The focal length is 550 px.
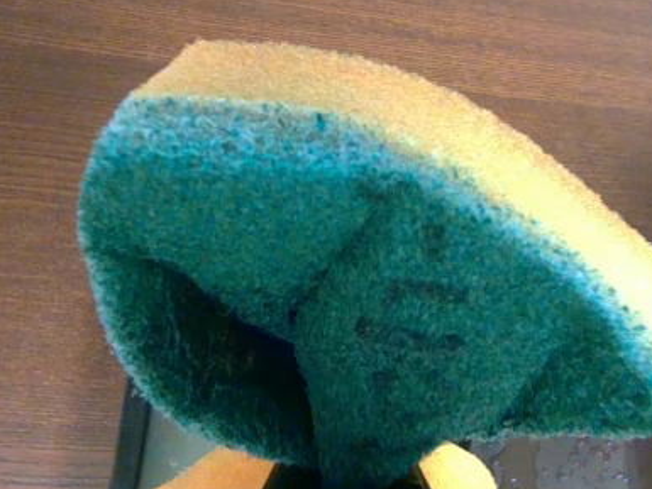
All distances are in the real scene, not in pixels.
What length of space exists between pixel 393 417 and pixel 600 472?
0.338 m

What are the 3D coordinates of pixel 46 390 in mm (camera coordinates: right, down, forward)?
(-165, 86, 331)

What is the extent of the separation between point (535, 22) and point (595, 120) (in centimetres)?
8.6

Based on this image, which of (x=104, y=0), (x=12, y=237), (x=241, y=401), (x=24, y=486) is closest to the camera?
(x=241, y=401)

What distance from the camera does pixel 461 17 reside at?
1.299 ft

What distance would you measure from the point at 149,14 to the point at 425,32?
19.3 centimetres

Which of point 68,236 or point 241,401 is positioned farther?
point 68,236

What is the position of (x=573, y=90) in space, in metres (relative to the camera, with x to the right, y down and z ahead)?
(0.180, -0.112, 0.390)

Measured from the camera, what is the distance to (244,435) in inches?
2.99

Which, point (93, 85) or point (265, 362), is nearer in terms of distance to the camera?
point (265, 362)

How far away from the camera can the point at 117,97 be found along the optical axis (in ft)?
1.212

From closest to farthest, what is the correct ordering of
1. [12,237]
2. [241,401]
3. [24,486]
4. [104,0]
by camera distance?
[241,401], [24,486], [12,237], [104,0]

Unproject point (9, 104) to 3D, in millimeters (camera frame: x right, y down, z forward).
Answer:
(-205, -91, 364)

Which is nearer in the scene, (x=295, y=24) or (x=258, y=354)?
(x=258, y=354)

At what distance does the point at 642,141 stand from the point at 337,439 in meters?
0.400

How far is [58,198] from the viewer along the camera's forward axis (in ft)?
1.161

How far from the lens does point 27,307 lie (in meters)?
0.340

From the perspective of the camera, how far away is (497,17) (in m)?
0.398

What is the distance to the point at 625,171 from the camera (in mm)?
380

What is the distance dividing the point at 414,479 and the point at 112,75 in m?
0.369

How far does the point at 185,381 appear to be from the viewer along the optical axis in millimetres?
73

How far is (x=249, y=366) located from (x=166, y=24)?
1.189 ft

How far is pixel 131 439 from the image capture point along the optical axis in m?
0.317
